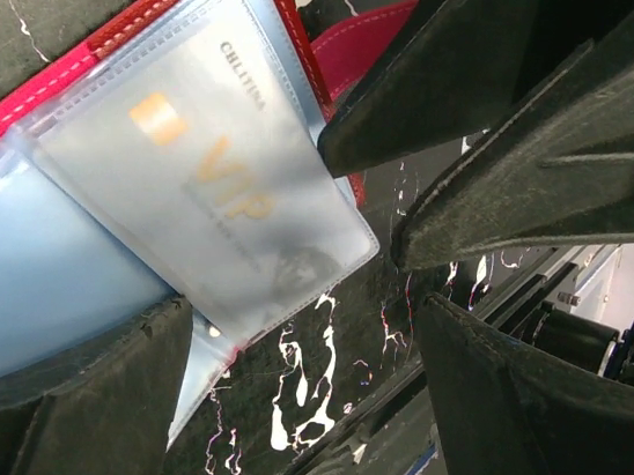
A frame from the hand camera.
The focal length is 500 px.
(1) The credit card near (213,173) or the card holder near (1,117): which one is nearer the camera?
Solution: the card holder
(2) Compared with the point at (37,216), is the point at (388,135) farther from the camera? (yes/no)
Solution: yes
(3) From the camera's point of view, is the point at (266,350) or the point at (122,113) farther away?
Solution: the point at (266,350)
(4) Guess how far the point at (123,325) is from the lens. Round it.
Solution: 5 inches
(5) So how far away from us is the point at (619,118) in this picture? Round it.
Solution: 4 inches
(6) What depth would a depth sensor at the camera report for the point at (444,437)? Round it.
Solution: 5 inches
(7) If I drew a straight line from the point at (619,118) to the card holder near (1,117), how long would it be? Round it.
Solution: 5 inches
